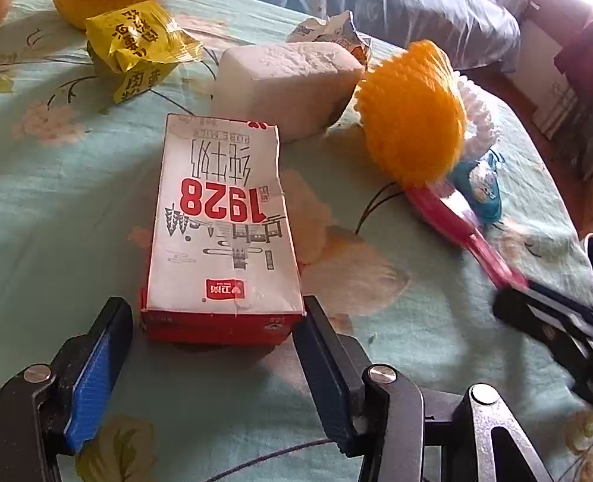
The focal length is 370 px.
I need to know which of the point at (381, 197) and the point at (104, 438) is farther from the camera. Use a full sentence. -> As for the point at (381, 197) and the point at (104, 438), the farther away is the point at (381, 197).
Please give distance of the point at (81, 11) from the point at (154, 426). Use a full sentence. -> The point at (154, 426) lies at a distance from the point at (81, 11) of about 25.3 centimetres.
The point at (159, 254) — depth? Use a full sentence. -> The camera sees the point at (159, 254) at a depth of 10.4 centimetres.
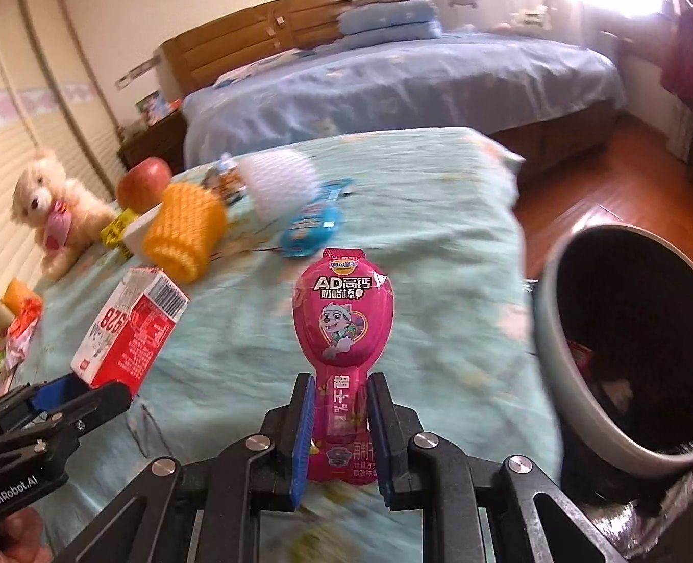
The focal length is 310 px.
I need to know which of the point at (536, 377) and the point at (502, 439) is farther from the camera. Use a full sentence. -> As for the point at (536, 377) and the point at (502, 439), the farther away is the point at (536, 377).
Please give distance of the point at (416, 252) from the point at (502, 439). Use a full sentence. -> The point at (502, 439) lies at a distance from the point at (416, 252) of about 12.4 centimetres.
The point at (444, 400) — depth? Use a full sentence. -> The camera sees the point at (444, 400) at a depth of 12.7 centimetres.
